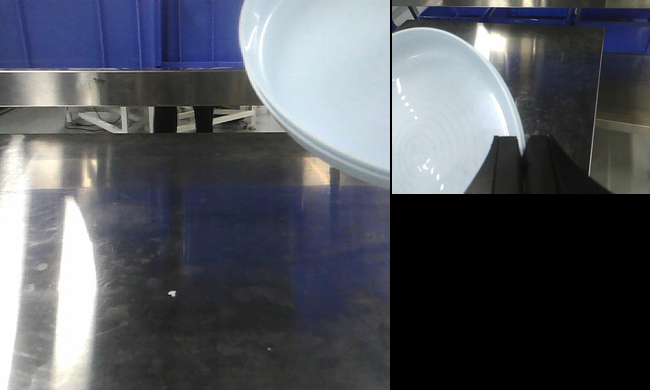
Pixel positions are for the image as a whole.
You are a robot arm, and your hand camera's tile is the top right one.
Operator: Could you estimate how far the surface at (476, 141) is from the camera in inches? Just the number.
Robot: 5.9
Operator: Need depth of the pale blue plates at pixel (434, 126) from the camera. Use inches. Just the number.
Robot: 6.4
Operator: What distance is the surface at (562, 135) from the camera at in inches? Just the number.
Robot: 13.0
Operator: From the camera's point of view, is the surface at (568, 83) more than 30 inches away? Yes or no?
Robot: No.
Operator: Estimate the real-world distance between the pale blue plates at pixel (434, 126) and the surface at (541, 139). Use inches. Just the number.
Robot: 3.6
